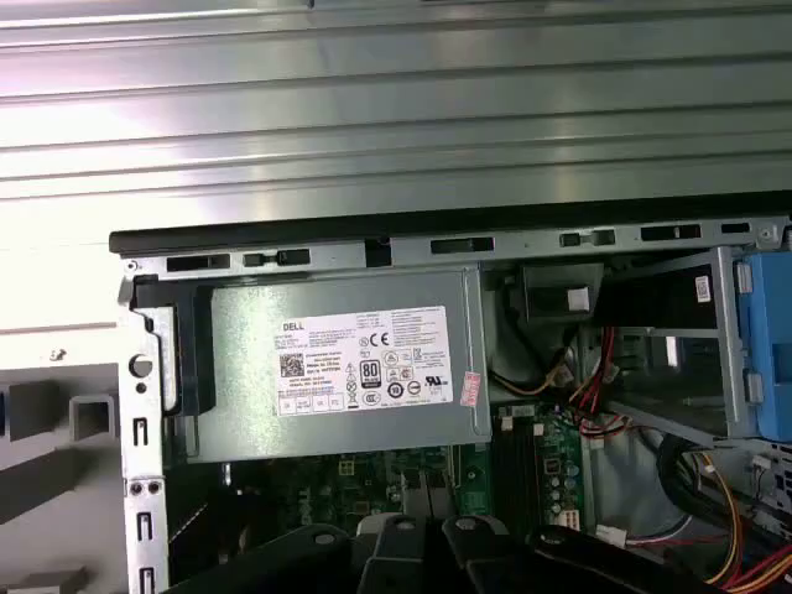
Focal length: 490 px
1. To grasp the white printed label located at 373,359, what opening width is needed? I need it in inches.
1.7 in.
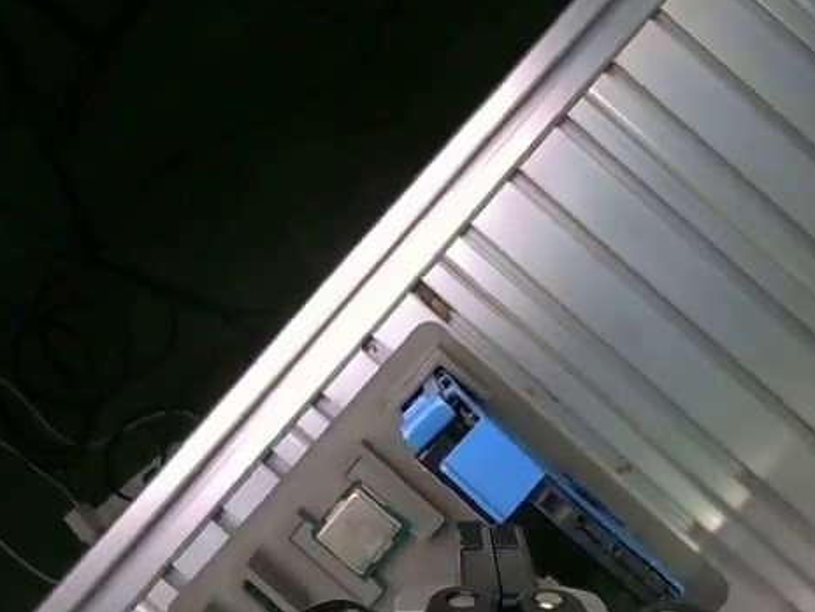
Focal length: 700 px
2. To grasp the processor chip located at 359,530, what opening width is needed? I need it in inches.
1.4 in.
